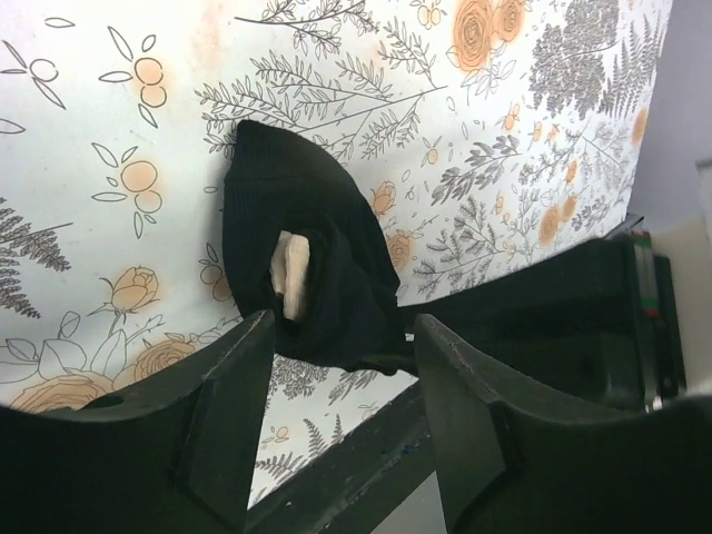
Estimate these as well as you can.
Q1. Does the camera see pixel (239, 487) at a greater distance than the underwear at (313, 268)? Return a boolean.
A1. false

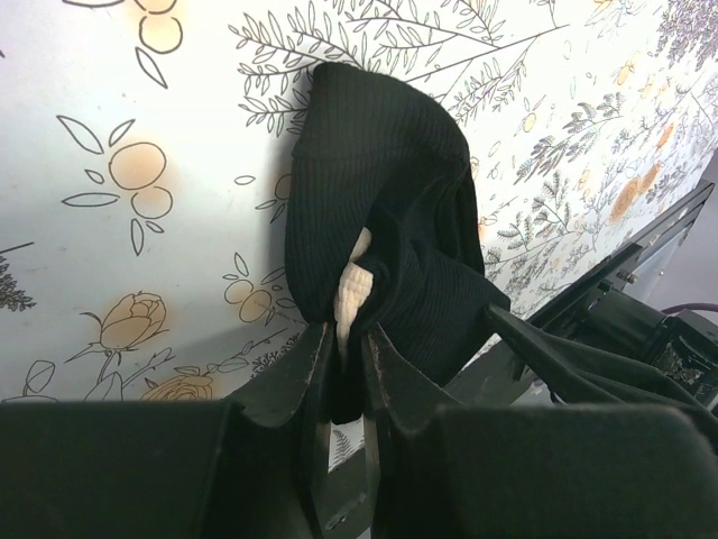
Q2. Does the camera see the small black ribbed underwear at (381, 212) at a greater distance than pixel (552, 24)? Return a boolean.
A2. false

